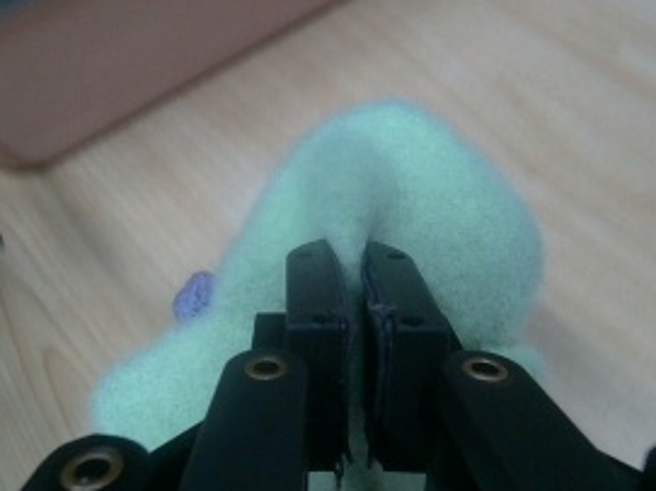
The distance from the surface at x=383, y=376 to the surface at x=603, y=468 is 3 centimetres.
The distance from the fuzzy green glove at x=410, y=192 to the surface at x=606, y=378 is 13 centimetres.
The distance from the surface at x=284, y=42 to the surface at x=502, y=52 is 10 centimetres.
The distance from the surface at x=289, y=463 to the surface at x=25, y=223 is 20 centimetres.
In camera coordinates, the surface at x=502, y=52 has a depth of 26 centimetres.
